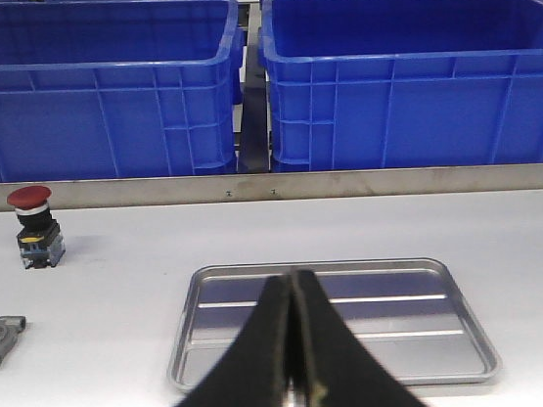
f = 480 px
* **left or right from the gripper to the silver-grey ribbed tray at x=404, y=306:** right
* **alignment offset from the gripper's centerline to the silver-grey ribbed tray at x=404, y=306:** 99 millimeters to the right, 178 millimeters down
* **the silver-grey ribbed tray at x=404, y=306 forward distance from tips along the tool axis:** 253 millimeters
